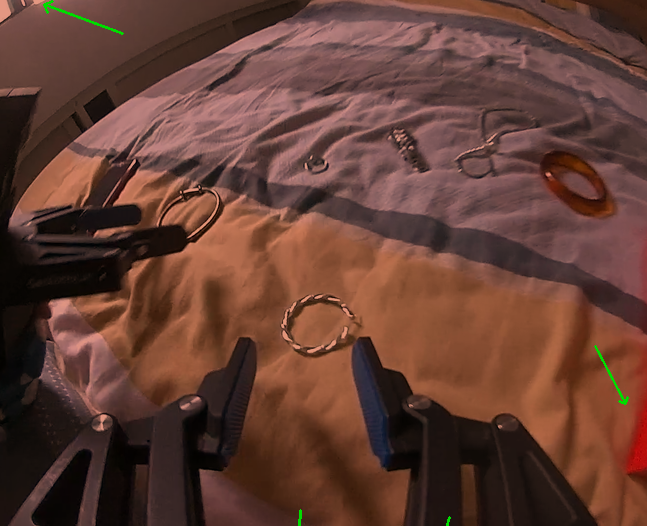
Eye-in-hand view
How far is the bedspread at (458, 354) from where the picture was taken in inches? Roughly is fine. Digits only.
6
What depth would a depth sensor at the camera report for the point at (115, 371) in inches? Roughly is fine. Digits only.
7
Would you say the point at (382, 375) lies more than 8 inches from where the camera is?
no
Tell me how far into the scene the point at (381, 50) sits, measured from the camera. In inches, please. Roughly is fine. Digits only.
18
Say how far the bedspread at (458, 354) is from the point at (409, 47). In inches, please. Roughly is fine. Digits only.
22
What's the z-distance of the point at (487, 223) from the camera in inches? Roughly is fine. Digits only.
7
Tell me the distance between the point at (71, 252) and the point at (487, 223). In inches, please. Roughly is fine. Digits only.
10
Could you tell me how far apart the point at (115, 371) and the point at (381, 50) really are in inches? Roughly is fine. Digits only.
24
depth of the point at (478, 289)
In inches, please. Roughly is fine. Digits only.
6
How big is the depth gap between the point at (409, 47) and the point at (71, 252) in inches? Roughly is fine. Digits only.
14
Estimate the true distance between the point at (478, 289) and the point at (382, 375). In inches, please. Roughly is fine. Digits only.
4
